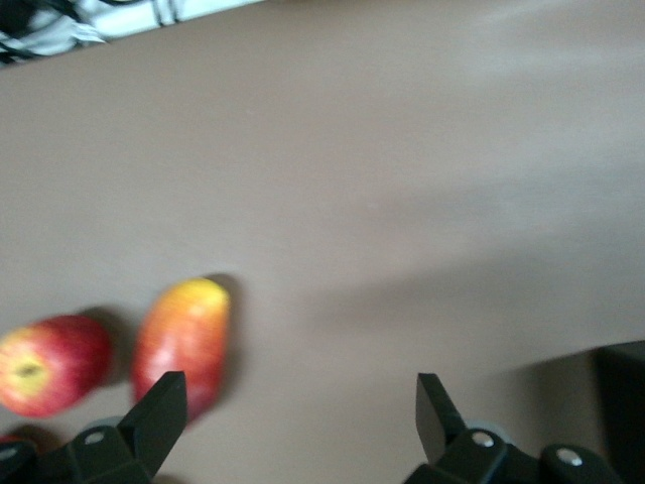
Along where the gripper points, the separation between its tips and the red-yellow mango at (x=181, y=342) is 4.4 inches.
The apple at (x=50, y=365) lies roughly 8.4 inches from the fingertips.
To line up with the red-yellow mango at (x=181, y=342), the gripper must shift left.
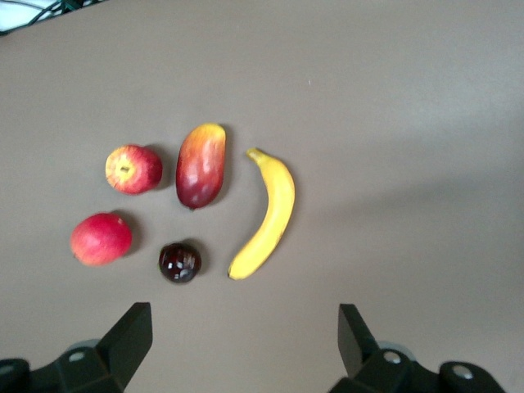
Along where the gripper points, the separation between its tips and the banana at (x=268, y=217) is 10.9 inches.
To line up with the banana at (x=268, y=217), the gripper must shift right.
